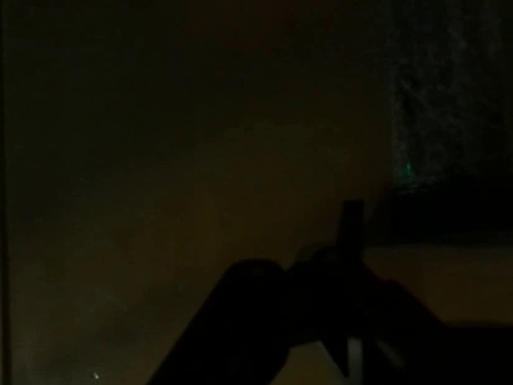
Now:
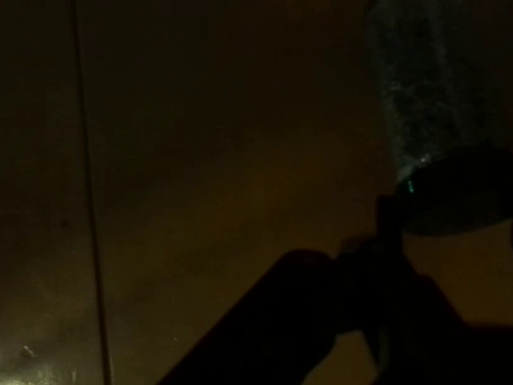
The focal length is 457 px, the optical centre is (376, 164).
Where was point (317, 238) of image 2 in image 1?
[273, 246]
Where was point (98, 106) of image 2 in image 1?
[19, 99]
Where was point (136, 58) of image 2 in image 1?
[67, 45]
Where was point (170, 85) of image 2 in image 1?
[105, 73]
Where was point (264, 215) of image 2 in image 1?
[210, 220]
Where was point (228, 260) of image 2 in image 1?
[166, 276]
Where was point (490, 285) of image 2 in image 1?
[484, 297]
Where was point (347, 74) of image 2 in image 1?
[308, 54]
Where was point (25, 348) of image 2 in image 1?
out of view
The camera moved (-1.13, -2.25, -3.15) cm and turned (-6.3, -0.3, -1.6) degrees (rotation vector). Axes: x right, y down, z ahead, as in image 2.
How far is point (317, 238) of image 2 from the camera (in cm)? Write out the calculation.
Same point in image 1: (273, 246)
Lens distortion: small
With the camera's turn undone = (273, 246) rotated by (6.3, 0.3, 1.6) degrees = (275, 192)
Shift in y = 192 - 238 = -46 px
Pixels from centre = 192 - 164 = 28 px
Depth = (focal length * move down - pixels from centre * move ahead) / shift = (457 * (-2.25) - 28 * (-3.15)) / (-46) = (-1028.25 - (-88.2)) / (-46) = -940.05 / (-46) = 20.4 cm
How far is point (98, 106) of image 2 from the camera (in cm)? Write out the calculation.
Same point in image 1: (19, 99)
Lens distortion: small
With the camera's turn undone = (19, 99) rotated by (6.3, 0.3, 1.6) degrees = (17, 37)
Shift in x = 17 - 98 = -81 px
Pixels from centre = 17 - 376 = -359 px
Depth = (focal length * move right - pixels from centre * move ahead) / shift = (457 * (-1.13) - (-359) * (-3.15)) / (-81) = (-516.41 - 1130.85) / (-81) = -1647.26 / (-81) = 20.3 cm
